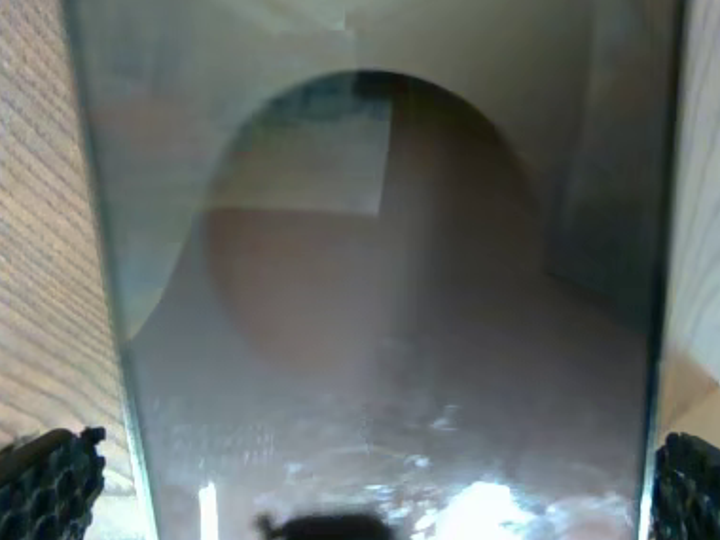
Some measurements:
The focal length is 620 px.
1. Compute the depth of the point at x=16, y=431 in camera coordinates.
About 25.9 cm
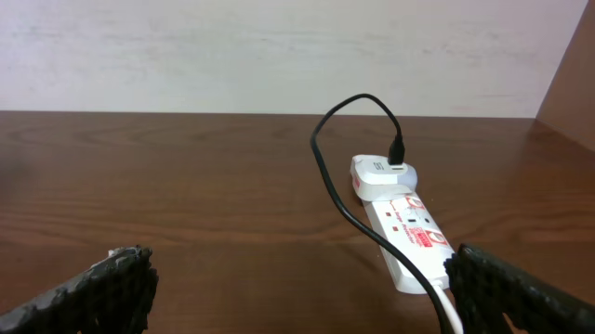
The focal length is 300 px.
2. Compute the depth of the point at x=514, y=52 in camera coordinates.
About 57.5 cm
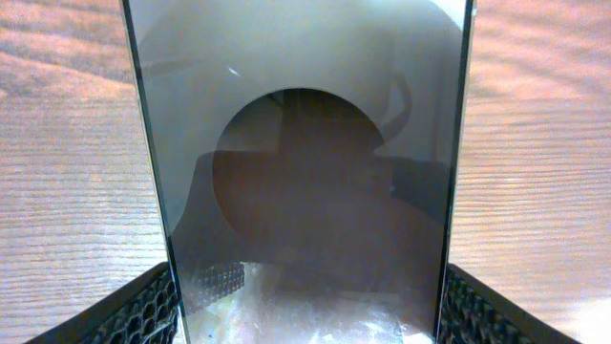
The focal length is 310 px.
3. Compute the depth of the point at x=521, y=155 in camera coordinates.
About 20.2 cm
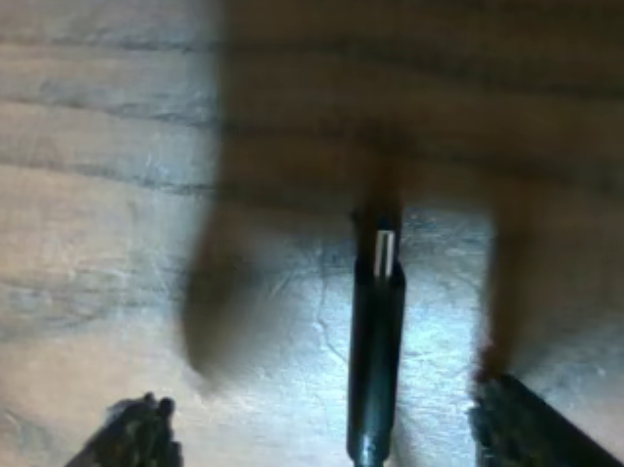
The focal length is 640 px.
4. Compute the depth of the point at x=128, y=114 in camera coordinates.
About 8.5 cm
